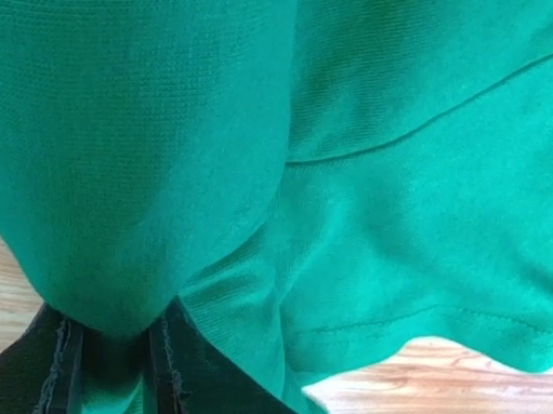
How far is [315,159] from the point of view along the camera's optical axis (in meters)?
0.18

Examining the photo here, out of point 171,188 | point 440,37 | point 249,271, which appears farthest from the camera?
point 249,271

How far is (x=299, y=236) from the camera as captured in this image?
0.20 metres

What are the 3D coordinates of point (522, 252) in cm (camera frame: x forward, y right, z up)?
(24.6, 7.6, -1.5)

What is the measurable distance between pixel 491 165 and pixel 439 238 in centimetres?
2.5

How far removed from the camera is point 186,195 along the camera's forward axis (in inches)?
4.91

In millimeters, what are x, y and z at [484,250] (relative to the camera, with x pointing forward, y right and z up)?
(236, 62, -13)

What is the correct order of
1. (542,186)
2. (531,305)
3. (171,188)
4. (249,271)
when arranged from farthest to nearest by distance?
(531,305)
(542,186)
(249,271)
(171,188)

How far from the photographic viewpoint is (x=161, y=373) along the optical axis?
0.09 m

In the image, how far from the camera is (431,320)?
256 millimetres

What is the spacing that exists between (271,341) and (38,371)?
0.453ft

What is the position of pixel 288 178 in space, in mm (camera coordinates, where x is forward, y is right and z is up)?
(181, 2, 7)

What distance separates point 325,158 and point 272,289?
4.6 cm

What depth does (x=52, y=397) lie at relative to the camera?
8.0 centimetres

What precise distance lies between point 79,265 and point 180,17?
0.04 m

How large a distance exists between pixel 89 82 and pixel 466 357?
26.9cm

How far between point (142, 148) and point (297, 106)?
6.0 cm

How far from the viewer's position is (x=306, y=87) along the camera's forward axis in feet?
0.53

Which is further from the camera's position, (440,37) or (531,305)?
(531,305)

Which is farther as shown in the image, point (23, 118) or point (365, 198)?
point (365, 198)

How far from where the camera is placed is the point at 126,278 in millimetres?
119

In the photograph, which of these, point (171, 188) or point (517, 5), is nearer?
point (171, 188)

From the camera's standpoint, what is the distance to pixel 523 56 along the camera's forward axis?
0.19 metres
